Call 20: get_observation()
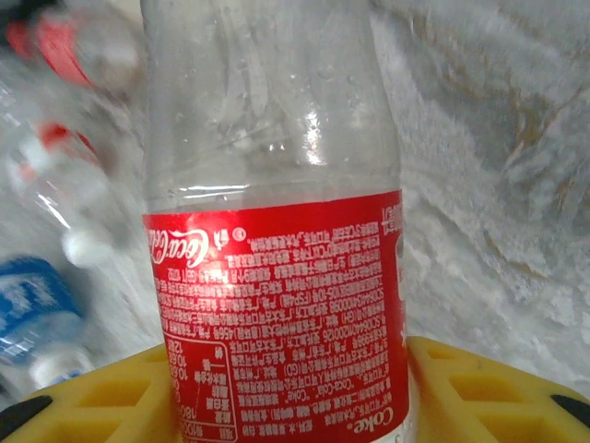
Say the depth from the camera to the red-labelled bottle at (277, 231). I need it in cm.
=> 5.7 centimeters.
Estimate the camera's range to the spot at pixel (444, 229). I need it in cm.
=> 22.0 centimeters.
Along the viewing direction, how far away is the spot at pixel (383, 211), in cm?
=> 6.5 centimeters.
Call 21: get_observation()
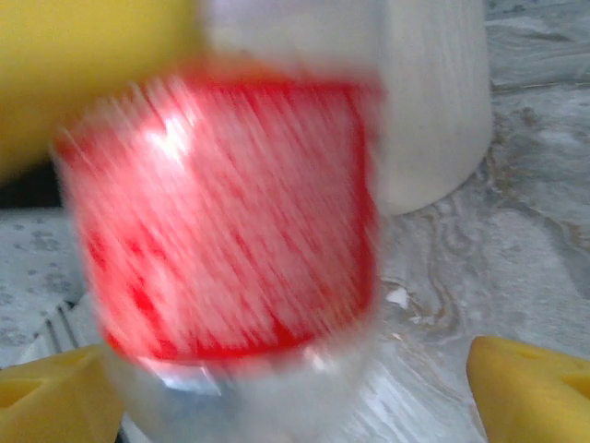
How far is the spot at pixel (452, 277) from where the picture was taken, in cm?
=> 32.5 centimeters.
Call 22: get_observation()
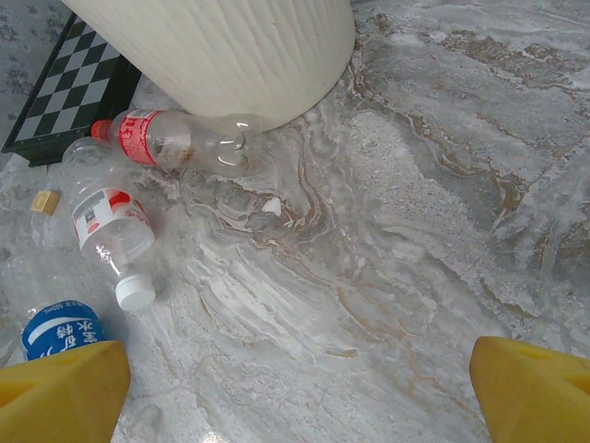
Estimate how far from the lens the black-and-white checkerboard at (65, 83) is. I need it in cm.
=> 53.2 centimeters.
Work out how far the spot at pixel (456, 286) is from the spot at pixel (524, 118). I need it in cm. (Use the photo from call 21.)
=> 20.3 centimeters.
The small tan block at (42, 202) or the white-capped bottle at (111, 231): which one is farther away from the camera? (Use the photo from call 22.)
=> The small tan block.
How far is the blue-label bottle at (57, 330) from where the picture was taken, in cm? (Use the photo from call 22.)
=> 31.3 centimeters.
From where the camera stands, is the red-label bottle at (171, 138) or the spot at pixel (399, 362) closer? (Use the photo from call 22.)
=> The spot at pixel (399, 362).
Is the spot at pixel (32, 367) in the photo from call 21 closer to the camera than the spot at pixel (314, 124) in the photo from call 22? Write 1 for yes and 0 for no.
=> 1
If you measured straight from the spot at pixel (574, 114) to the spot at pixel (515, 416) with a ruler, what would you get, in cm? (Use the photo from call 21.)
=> 38.8 centimeters.
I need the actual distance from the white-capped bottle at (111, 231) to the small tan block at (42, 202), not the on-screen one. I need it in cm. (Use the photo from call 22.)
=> 21.8 centimeters.
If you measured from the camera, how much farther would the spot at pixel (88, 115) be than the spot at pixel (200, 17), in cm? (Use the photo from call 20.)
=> 28.3 centimeters.
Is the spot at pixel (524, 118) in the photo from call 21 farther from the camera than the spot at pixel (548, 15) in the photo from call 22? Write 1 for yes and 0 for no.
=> 1
